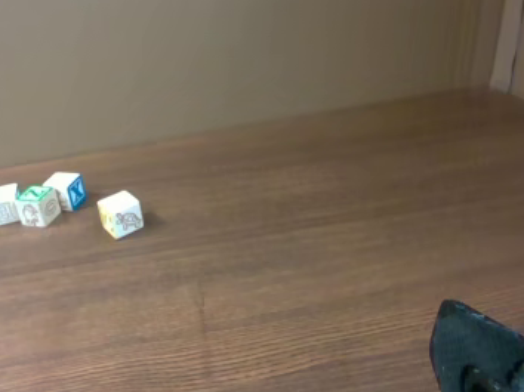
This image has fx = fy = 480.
Jaw opening for the baseball cube at (120,209)?
approximately 3.8cm
From the camera, how far is the baseball cube at (120,209)?
approximately 43.9cm
